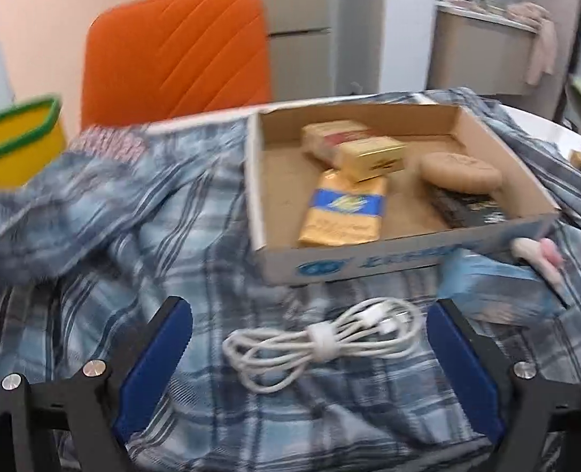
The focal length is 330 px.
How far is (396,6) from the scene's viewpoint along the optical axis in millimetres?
956

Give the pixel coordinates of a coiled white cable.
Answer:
(323, 343)

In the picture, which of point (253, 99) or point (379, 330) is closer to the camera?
point (379, 330)

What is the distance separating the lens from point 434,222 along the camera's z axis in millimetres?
255

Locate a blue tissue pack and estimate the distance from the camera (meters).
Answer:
[490, 287], 0.176 meters

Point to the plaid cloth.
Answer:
(93, 260)

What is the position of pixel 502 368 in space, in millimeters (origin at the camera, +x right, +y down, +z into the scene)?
(54, 36, 67)

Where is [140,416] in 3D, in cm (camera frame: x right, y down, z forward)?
(-3.9, 4.8, 7.0)

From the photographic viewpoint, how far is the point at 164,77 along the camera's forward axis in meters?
0.46

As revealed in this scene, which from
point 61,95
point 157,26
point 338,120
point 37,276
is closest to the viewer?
point 37,276

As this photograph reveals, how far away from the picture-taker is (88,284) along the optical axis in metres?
0.20

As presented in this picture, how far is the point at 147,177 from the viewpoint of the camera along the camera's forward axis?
30.3 centimetres

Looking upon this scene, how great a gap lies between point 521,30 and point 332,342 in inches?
70.14

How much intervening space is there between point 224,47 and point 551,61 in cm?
176.5

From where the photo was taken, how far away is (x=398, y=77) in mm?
1177

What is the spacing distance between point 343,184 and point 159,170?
0.19 metres

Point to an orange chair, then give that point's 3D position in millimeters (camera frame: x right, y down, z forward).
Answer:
(177,54), at (-181, -279, 436)

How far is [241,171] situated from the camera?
1.027 feet

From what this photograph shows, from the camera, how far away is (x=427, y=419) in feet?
0.48

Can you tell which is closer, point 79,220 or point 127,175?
point 79,220

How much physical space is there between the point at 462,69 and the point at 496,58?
0.23m
